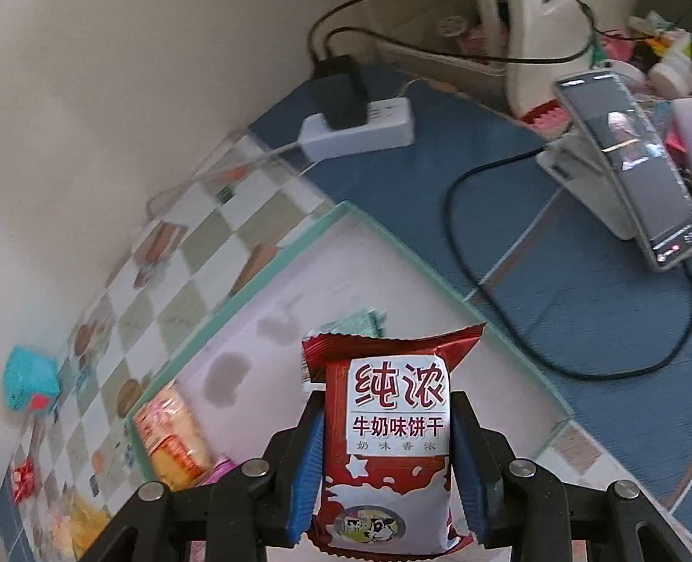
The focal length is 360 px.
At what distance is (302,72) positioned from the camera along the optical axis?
46.2cm

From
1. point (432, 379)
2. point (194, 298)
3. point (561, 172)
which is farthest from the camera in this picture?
point (194, 298)

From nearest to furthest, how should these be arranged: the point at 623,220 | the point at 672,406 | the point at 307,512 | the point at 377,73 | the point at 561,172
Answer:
the point at 307,512
the point at 672,406
the point at 623,220
the point at 561,172
the point at 377,73

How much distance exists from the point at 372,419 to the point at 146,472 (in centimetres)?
27.5

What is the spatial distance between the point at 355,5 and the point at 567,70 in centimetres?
32.7

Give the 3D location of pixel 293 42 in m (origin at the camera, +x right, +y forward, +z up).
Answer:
(-0.083, 0.422, 0.338)

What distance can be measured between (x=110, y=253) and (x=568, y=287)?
21.58 inches

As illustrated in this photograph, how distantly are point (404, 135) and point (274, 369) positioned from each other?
9.64 inches

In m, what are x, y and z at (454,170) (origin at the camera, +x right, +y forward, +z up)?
(0.094, 0.299, 0.100)

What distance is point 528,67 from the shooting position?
0.850ft

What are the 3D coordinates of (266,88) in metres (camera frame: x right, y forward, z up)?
(-0.118, 0.448, 0.273)

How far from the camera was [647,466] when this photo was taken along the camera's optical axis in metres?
0.143

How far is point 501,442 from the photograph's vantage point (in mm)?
81

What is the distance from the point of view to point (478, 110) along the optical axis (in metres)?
0.324

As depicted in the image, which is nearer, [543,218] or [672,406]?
[672,406]

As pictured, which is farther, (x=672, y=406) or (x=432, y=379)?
(x=672, y=406)

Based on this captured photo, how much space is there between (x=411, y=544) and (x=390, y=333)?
0.564 ft

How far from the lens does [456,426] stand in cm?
9.2

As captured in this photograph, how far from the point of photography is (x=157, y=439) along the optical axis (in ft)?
0.792

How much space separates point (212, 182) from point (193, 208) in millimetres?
40

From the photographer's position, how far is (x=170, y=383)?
28.2cm

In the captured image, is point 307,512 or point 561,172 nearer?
point 307,512

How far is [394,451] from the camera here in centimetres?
9.3
